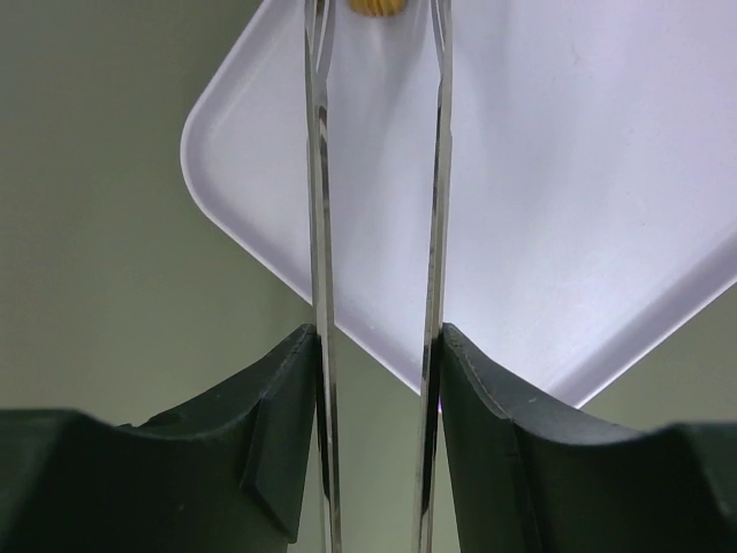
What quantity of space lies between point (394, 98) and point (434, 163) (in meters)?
0.032

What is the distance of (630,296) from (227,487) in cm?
19.6

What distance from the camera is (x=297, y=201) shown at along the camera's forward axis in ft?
0.681

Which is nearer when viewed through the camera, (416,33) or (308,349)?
(308,349)

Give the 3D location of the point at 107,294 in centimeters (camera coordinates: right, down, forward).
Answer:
(-14.2, 0.9, 23.7)

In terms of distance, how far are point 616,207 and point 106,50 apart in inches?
9.35

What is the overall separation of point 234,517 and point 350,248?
0.499ft

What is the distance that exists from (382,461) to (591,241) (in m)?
0.156

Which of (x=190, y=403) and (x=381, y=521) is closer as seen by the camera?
(x=190, y=403)

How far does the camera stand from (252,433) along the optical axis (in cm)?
7.4

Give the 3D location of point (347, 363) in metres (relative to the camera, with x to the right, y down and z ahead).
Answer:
(-0.014, 0.044, 0.231)

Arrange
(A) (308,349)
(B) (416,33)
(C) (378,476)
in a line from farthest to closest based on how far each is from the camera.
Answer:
(C) (378,476) > (B) (416,33) > (A) (308,349)

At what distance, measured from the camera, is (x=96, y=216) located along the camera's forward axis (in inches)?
8.86

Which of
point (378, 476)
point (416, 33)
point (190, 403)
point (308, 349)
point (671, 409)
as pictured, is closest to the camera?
point (190, 403)

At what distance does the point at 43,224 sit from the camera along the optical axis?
0.230 meters

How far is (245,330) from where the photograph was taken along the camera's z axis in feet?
0.764

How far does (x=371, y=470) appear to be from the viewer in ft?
0.815

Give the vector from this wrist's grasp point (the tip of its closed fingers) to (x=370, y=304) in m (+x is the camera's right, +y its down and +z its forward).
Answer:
(-0.003, -0.006, 0.069)

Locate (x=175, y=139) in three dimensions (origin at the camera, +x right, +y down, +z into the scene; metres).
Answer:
(-0.093, -0.064, 0.208)

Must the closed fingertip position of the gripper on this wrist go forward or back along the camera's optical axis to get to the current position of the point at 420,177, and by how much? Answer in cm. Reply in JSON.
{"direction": "forward", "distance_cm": 4.9}

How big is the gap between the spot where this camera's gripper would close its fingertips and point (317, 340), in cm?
2.1

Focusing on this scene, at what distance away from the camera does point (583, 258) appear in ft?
0.657

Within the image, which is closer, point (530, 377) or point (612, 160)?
point (612, 160)

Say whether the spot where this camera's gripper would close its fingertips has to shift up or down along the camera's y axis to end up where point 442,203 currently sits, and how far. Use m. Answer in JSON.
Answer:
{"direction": "up", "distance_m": 0.052}

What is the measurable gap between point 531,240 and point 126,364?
8.80 inches

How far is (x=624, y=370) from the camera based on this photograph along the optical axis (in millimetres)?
203

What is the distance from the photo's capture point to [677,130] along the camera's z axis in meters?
0.181
